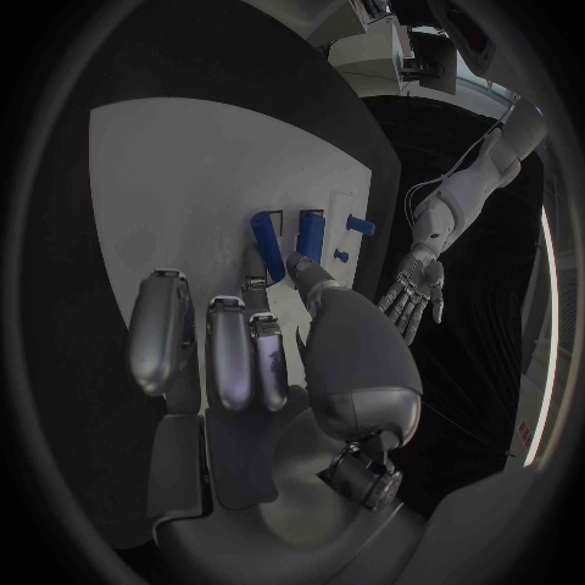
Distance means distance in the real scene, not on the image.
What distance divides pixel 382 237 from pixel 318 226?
1.456 feet

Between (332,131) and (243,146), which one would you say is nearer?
(243,146)

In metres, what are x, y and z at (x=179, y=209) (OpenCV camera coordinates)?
(-0.070, -0.043, 0.087)

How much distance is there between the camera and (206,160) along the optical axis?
3.48 inches

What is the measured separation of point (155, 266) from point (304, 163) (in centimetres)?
15.4

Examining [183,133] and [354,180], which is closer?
[183,133]

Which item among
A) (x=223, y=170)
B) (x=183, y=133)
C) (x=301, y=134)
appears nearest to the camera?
(x=183, y=133)

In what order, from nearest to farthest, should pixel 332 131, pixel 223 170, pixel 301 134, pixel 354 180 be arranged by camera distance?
pixel 223 170 → pixel 301 134 → pixel 332 131 → pixel 354 180

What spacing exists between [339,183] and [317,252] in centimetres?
11.2

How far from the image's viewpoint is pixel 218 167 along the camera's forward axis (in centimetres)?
9.6

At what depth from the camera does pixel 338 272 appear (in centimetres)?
28.0

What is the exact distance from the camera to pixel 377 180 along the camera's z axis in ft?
1.053

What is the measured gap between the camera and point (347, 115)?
0.584ft

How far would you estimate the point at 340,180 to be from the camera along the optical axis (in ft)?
0.679

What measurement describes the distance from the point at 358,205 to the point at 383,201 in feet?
0.668

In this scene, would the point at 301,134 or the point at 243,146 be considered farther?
the point at 301,134

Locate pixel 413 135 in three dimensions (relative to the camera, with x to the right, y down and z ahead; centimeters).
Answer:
(86.5, -86.3, 73.4)

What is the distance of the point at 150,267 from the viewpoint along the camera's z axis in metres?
0.083

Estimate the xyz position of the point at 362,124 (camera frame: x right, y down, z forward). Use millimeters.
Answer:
(130, -234, 213)

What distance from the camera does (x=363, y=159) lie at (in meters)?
0.244

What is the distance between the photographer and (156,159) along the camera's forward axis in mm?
66

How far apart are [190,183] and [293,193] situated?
98 millimetres

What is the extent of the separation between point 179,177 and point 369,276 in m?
0.524
